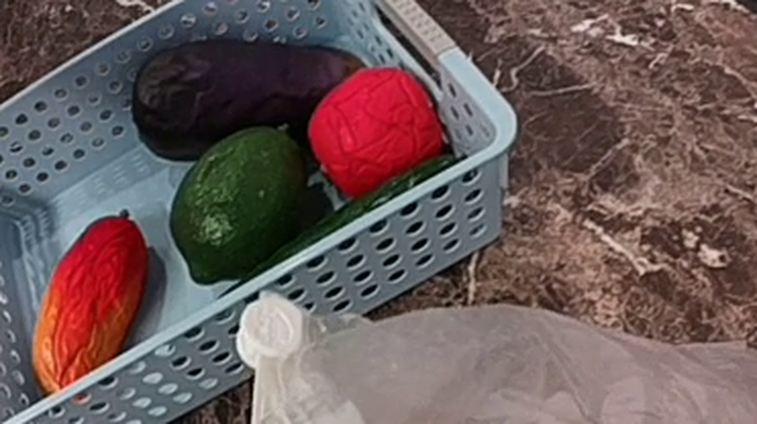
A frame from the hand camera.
> If the image were rotated by 180 degrees, would the eggplant lie to the left or right of the bumpy red ball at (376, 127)?
right
> Which direction, as seen by the camera, would carry the bumpy red ball toward the eggplant rather than away from it: left or right?
left
